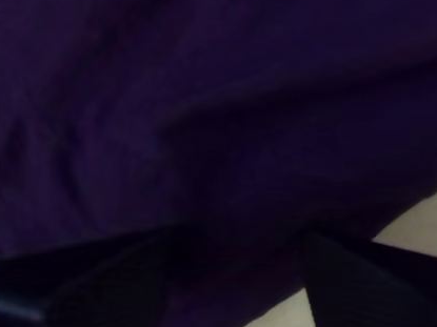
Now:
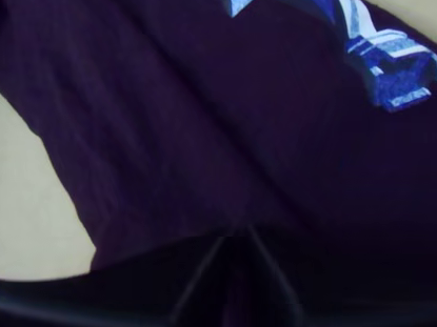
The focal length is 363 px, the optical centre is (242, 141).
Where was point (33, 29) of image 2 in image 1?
out of view
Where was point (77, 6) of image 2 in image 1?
out of view
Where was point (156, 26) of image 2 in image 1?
out of view
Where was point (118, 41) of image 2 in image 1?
out of view
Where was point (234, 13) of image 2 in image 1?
out of view
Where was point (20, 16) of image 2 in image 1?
out of view
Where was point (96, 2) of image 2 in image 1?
out of view
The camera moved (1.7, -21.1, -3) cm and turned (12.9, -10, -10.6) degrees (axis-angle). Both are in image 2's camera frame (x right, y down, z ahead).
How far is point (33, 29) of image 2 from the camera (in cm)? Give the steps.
Match in image 1: out of view, so can't triangulate
Estimated depth ≈ 20.9 cm
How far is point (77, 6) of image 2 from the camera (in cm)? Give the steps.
Match in image 1: out of view, so can't triangulate
Estimated depth ≈ 17.9 cm
